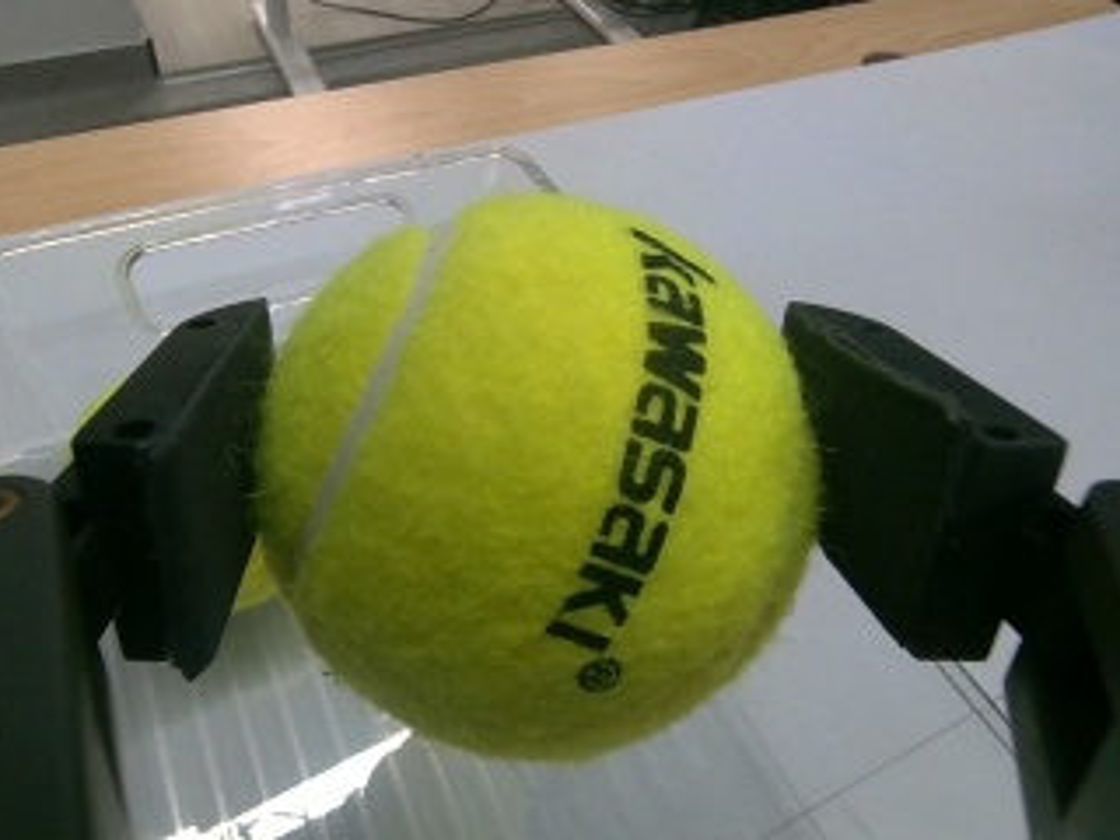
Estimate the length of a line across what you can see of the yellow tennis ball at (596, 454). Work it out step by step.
Real size: about 6.5 cm
Edges: (282, 577), (797, 377)
Apparent size = sqrt((797 - 282)^2 + (577 - 377)^2) = 552 px
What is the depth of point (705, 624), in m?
0.08
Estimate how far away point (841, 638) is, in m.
0.22
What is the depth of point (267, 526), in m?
0.09
